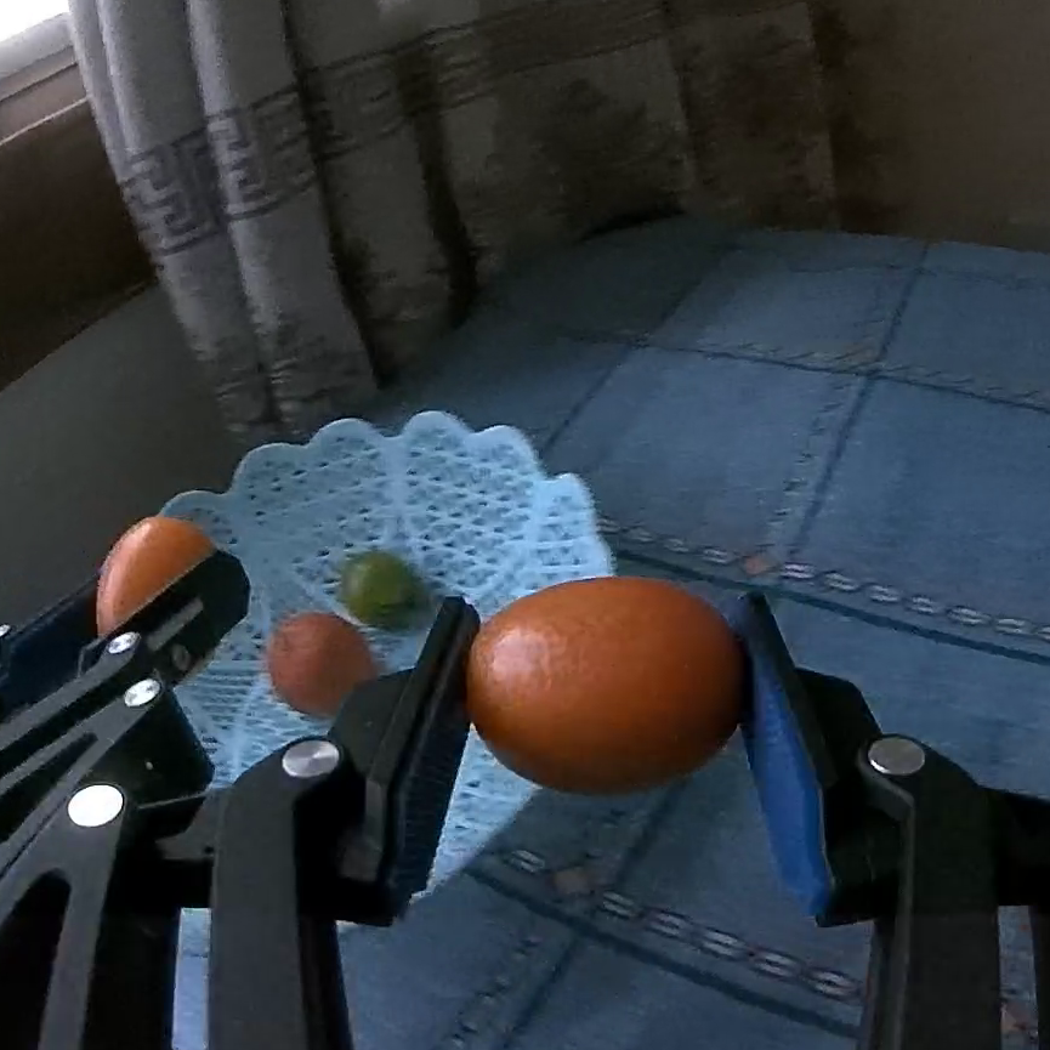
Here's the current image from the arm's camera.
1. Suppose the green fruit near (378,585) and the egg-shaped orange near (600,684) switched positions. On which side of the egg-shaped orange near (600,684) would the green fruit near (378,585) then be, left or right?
right
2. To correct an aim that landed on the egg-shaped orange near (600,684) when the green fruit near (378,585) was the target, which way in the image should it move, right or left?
left
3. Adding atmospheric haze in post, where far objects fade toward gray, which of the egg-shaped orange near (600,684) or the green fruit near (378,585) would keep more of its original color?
the egg-shaped orange
